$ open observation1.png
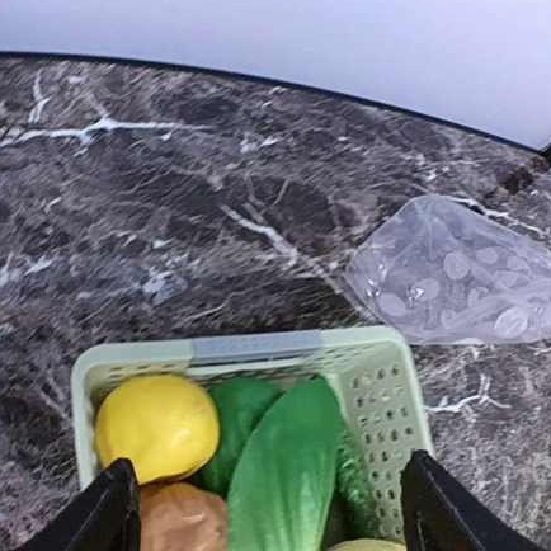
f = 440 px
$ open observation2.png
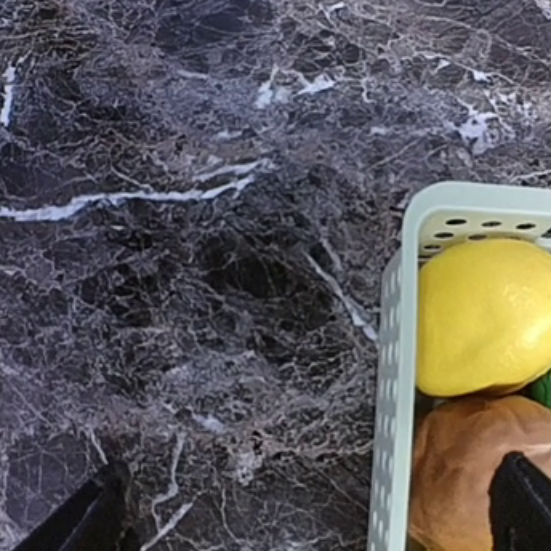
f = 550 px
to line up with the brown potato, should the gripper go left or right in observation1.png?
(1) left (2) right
1

